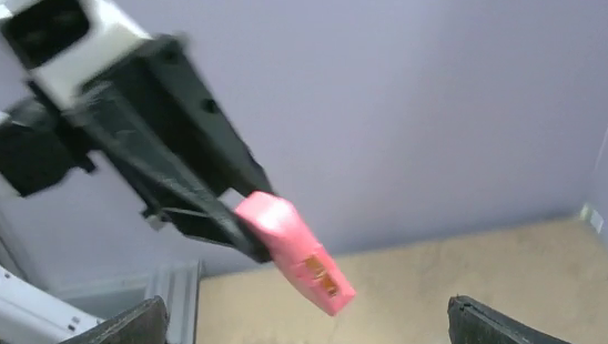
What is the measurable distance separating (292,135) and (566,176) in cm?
52.9

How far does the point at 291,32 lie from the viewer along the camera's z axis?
68.3 cm

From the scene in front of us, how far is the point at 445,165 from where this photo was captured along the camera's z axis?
84.5 cm

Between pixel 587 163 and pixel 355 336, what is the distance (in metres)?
0.550

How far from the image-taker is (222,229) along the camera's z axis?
0.233m

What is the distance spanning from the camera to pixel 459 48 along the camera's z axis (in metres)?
0.723

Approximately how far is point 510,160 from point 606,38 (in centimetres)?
23.8

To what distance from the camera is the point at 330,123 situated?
0.771m

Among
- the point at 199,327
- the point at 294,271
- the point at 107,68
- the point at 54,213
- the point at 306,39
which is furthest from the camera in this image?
the point at 54,213

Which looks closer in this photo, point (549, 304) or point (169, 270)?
point (549, 304)

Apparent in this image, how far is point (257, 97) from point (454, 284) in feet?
1.385

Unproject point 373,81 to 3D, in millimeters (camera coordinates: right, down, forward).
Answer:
(106, -137, 739)

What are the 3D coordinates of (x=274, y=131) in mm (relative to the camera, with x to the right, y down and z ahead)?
(-46, -63, 768)

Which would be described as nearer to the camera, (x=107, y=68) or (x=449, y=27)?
(x=107, y=68)

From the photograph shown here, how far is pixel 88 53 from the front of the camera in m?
0.236

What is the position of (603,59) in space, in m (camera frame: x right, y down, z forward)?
(0.475, -0.179, 0.760)

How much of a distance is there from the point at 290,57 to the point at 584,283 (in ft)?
1.849

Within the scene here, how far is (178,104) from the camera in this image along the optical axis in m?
0.245

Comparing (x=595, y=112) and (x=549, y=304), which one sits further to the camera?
(x=595, y=112)

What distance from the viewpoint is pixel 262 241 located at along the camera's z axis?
0.723 feet

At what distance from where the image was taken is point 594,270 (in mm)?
741

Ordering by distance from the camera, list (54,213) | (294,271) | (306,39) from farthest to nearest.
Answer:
(54,213) > (306,39) > (294,271)

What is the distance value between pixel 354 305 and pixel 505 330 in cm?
65.9
